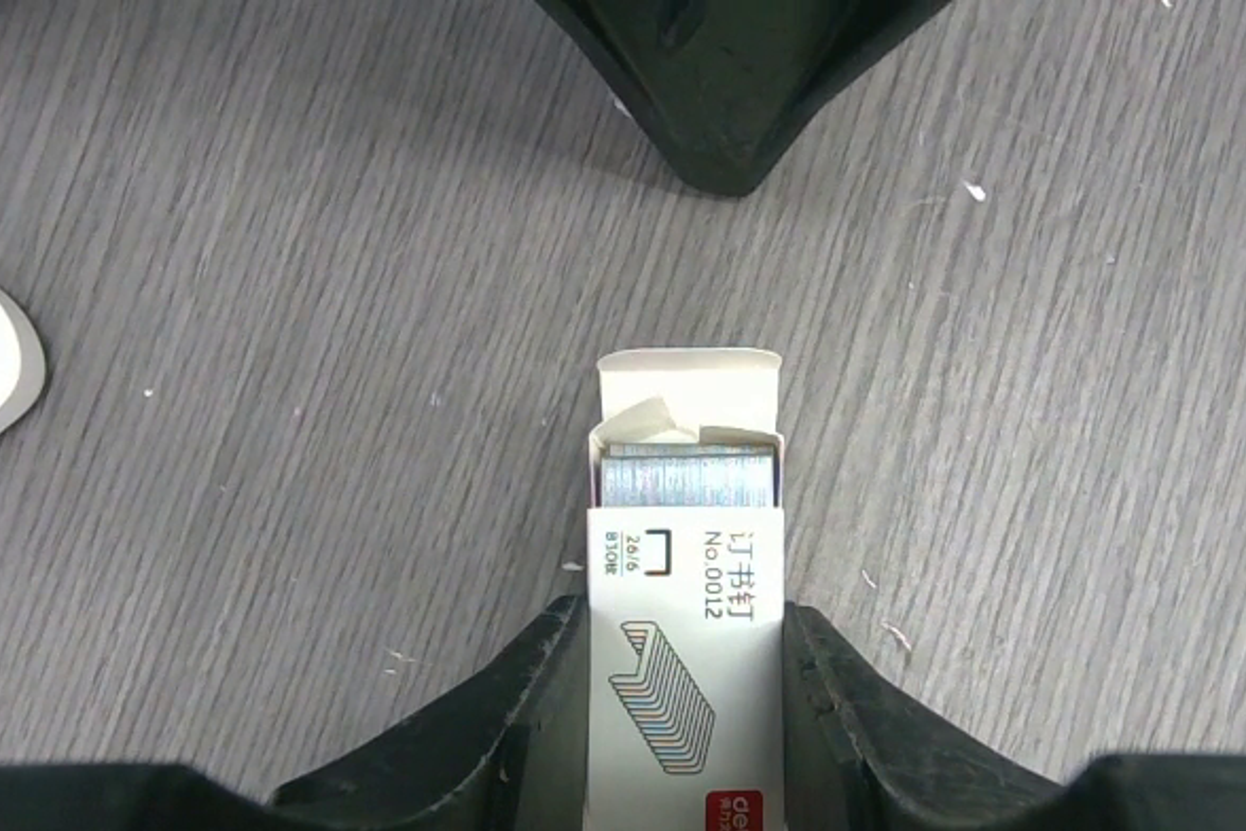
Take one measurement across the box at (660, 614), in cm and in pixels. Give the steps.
Real span ≈ 2.8 cm
Edges: (590, 614), (782, 614)
Span in the image = 782 - 590 = 192 px
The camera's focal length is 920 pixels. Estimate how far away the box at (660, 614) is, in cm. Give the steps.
Distance = focal length · real span / span in the image = 920 · 2.8 / 192 = 13.4 cm
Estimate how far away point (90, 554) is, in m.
0.153
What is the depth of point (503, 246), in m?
0.157
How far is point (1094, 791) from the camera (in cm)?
3.8
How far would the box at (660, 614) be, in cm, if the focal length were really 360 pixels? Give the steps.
Distance = focal length · real span / span in the image = 360 · 2.8 / 192 = 5.2 cm
